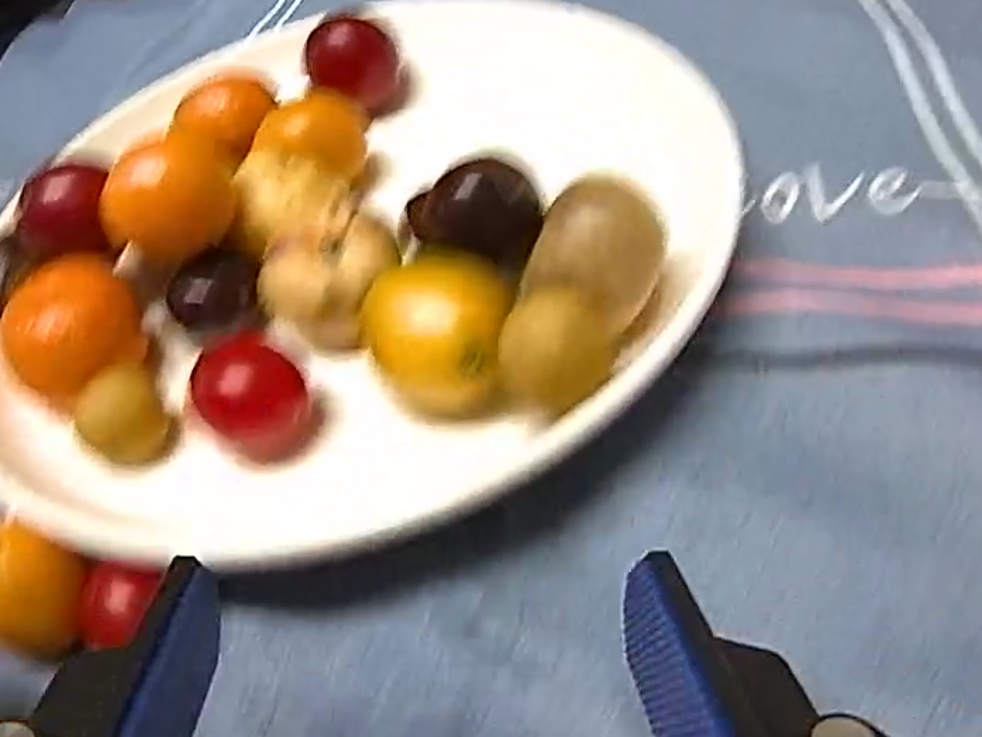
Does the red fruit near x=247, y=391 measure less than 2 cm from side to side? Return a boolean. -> False
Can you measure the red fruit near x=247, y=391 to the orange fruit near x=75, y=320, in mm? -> 63 mm
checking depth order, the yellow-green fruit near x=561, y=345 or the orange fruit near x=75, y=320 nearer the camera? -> The yellow-green fruit
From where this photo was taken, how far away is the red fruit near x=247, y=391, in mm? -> 211 mm
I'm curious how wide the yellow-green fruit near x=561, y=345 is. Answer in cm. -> 2.6 cm
